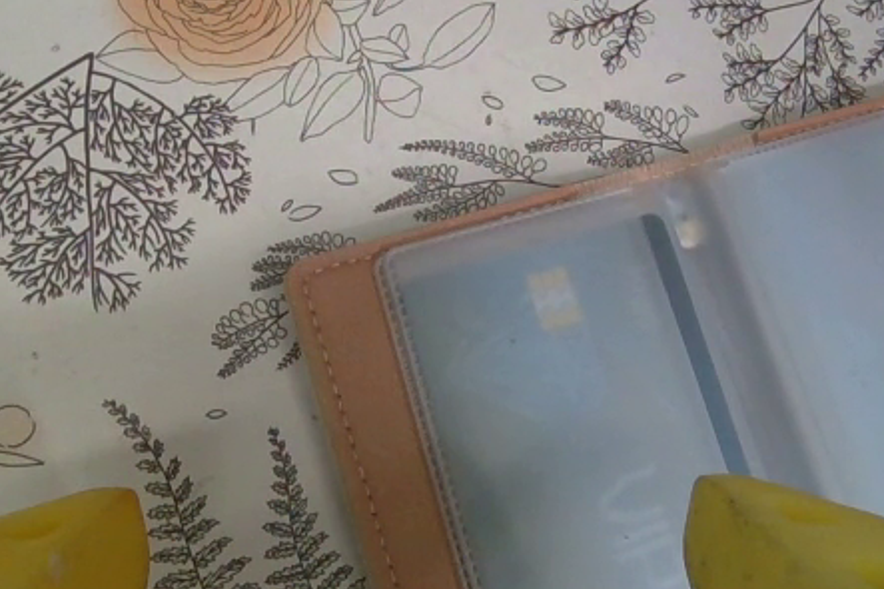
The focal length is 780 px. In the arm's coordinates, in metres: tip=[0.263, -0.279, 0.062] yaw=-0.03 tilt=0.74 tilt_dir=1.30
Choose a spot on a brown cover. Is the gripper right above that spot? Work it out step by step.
Brown cover: pixel (336, 294)
Spot straight below the gripper: (366, 499)
Gap right in the image ≈ -0.006 m
Gap up in the image ≈ 0.035 m
Image right, in the arm's axes = (cos(yaw), sin(yaw)) = (cos(-0.03), sin(-0.03)) = (1.000, -0.030)
Image up, in the arm's axes = (-sin(yaw), cos(yaw)) = (0.030, 1.000)
Move = gap right · image right + gap up · image up = -0.006 · (1.000, -0.030) + 0.035 · (0.030, 1.000) = (-0.005, 0.035) m
Target = tip + move = (0.263, -0.279) + (-0.005, 0.035) = (0.258, -0.244) m
Length of the move = √((-0.005)² + 0.035²) = 0.035 m
Lined up (within 0.02 m)? 0.035 ≥ 0.02, so no
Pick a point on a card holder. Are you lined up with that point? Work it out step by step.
Card holder: pixel (797, 310)
Spot straight below the gripper: (366, 499)
Gap right in the image ≈ 0.083 m
Gap up in the image ≈ 0.034 m
Image right, in the arm's axes = (cos(yaw), sin(yaw)) = (cos(-0.03), sin(-0.03)) = (1.000, -0.030)
Image up, in the arm's axes = (-sin(yaw), cos(yaw)) = (0.030, 1.000)
Move = gap right · image right + gap up · image up = 0.083 · (1.000, -0.030) + 0.034 · (0.030, 1.000) = (0.084, 0.032) m
Target = tip + move = (0.263, -0.279) + (0.084, 0.032) = (0.347, -0.247) m
Length of the move = √(0.084² + 0.032²) = 0.090 m
Lined up (within 0.02 m)? 0.090 ≥ 0.02, so no
